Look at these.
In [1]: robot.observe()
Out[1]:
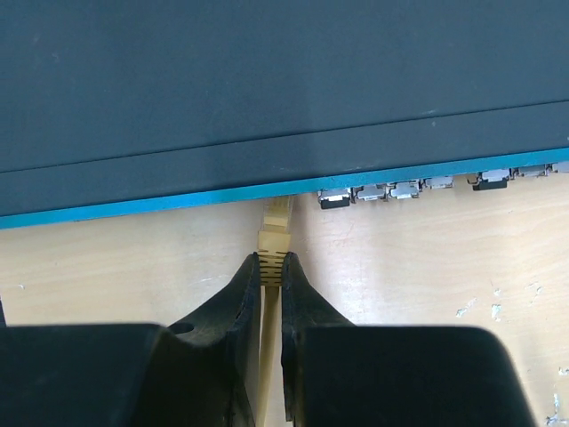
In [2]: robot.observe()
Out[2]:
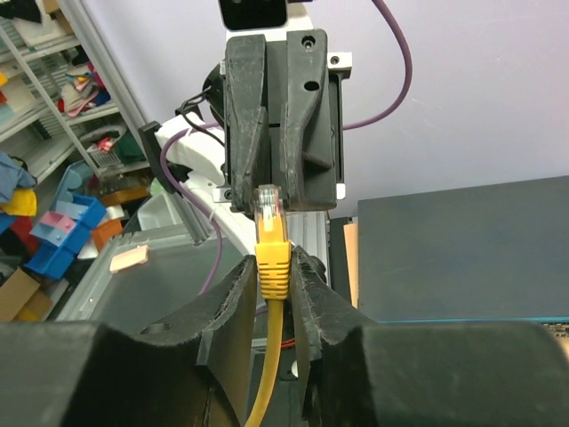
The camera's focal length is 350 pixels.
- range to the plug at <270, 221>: 13.1 centimeters
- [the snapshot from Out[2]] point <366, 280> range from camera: 54.8 centimeters
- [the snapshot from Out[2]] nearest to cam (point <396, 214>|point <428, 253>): point <428, 253>
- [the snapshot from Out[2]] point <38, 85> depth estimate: 208.0 centimeters
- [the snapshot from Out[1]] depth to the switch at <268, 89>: 12.2 centimeters
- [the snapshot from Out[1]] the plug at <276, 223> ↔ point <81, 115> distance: 8.2 centimeters
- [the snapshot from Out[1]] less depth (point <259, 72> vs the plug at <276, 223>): point <259, 72>
